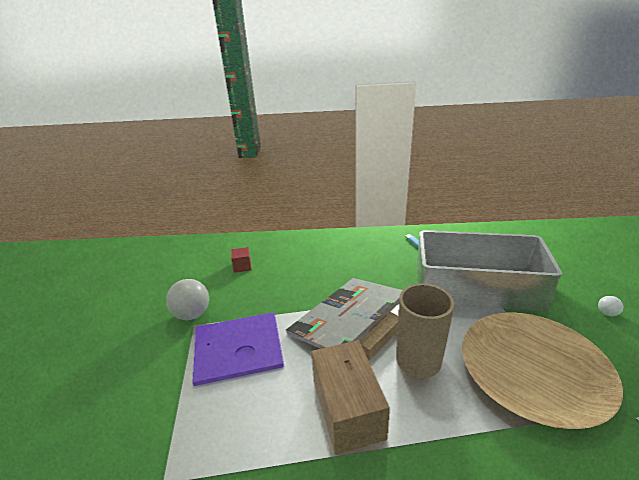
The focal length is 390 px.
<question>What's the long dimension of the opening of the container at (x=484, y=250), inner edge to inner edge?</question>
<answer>Approximately 19.4 centimeters</answer>
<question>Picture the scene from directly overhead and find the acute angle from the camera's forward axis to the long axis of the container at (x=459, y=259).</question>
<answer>Approximately 78 deg</answer>
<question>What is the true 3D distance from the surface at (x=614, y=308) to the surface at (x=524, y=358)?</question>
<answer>Approximately 17.9 centimeters</answer>
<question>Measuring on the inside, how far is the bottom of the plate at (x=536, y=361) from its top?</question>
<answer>Approximately 1.7 centimeters</answer>
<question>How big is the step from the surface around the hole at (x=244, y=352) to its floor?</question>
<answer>Approximately 0.4 centimeters</answer>
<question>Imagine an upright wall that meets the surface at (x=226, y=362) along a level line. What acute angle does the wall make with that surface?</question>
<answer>Approximately 90 deg</answer>
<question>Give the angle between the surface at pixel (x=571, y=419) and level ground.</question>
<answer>Approximately 26 deg</answer>
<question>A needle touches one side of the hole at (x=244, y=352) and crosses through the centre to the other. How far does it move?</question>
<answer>Approximately 3.0 centimeters</answer>
